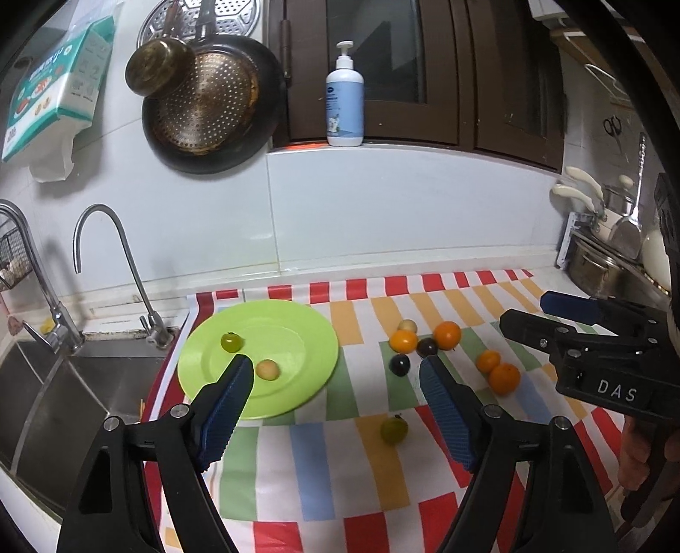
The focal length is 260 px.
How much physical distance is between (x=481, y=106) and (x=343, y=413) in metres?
0.61

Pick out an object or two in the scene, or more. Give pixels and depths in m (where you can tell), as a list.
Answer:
- steel sink [48, 383]
- green fruit [231, 342]: 0.321 m
- striped cloth [339, 469]: 0.197 m
- lime green plate [296, 323]: 0.374 m
- pale tan fruit [268, 369]: 0.284 m
- soap bottle [343, 109]: 0.345 m

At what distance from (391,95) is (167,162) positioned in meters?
0.40

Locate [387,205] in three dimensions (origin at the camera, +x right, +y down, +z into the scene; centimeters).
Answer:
(8.0, -11.9, 42.7)

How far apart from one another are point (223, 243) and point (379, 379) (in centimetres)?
32.2

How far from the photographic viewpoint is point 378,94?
15.68 inches

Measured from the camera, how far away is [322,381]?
27.5 cm

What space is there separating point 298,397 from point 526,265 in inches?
23.16

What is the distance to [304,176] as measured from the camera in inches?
15.03

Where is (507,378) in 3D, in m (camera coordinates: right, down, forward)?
(0.196, 0.116, 0.243)

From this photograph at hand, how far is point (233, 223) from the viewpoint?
0.40m

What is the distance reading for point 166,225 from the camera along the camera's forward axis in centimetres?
37.0

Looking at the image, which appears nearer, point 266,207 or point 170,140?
point 170,140

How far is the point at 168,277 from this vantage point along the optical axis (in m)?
0.41

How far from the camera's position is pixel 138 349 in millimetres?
348

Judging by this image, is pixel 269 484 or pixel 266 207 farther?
pixel 266 207

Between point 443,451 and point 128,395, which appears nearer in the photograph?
point 443,451

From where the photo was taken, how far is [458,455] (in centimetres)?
6.4
